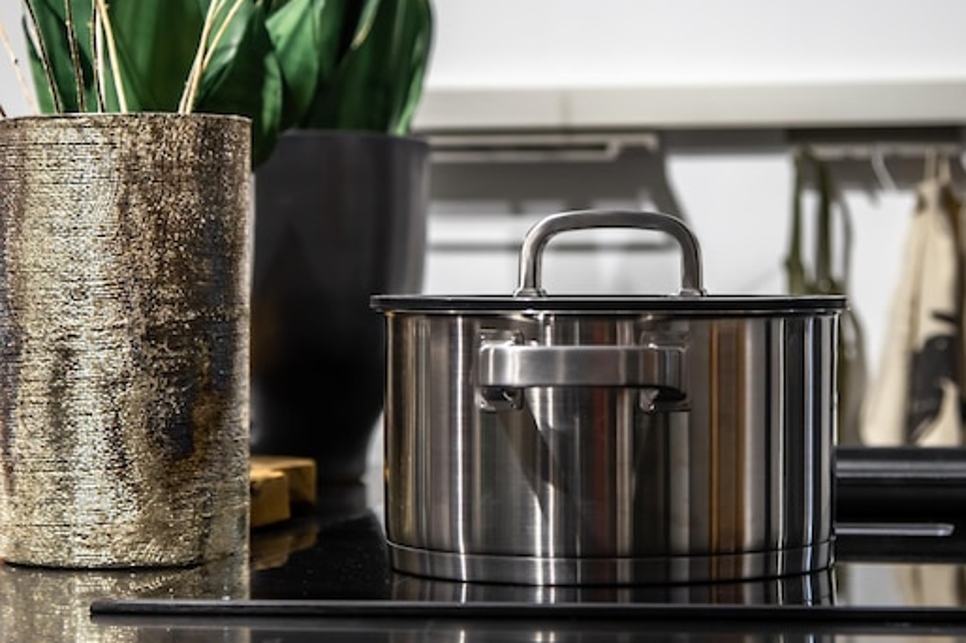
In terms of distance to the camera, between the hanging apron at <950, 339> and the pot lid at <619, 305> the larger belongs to the hanging apron.
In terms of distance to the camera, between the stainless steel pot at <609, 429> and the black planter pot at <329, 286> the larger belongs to the black planter pot.
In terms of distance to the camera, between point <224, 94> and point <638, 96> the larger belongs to point <638, 96>.
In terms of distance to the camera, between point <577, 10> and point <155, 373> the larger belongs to point <577, 10>.
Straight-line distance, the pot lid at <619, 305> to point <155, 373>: 0.9 ft.
